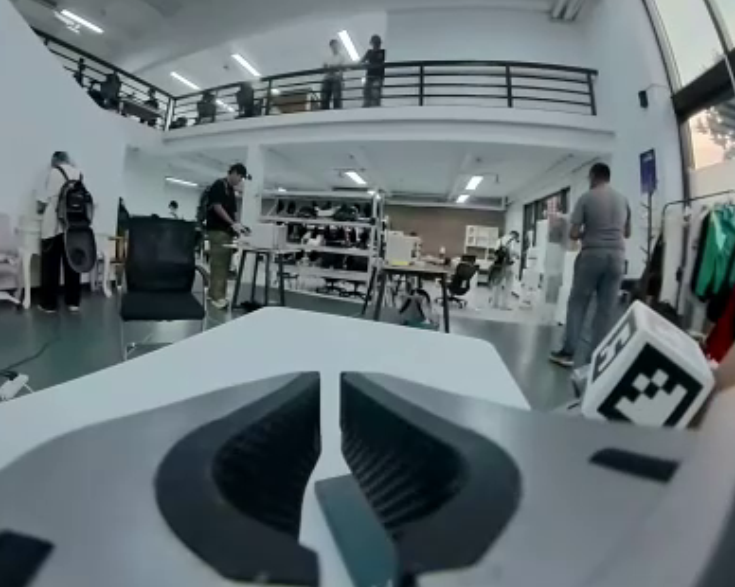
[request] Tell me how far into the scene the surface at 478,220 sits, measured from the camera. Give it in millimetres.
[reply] 6771 mm
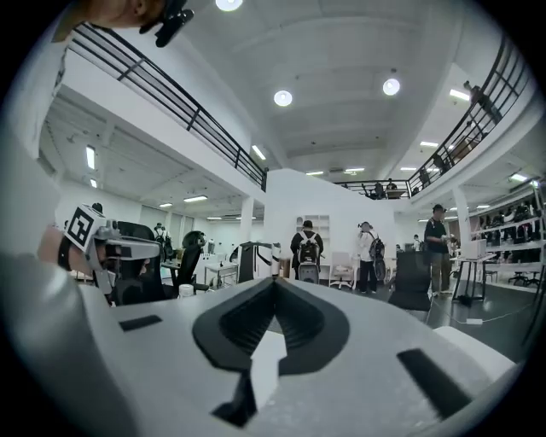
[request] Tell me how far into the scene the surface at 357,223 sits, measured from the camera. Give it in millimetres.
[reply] 3192 mm
